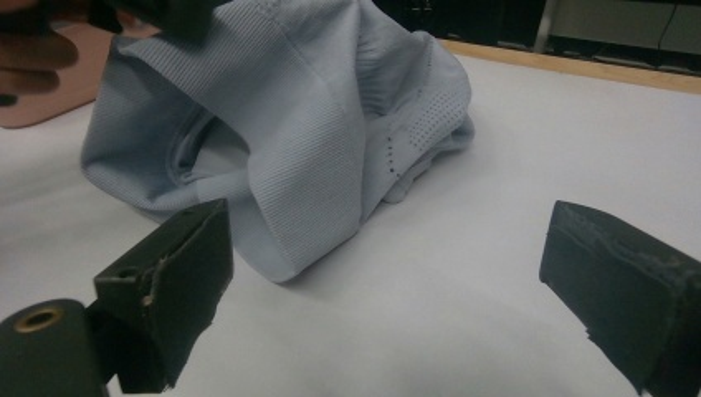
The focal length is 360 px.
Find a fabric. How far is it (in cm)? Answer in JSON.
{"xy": [290, 119], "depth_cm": 18.4}
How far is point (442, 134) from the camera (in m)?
0.226
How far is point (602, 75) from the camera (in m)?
0.403
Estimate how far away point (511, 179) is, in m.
0.247
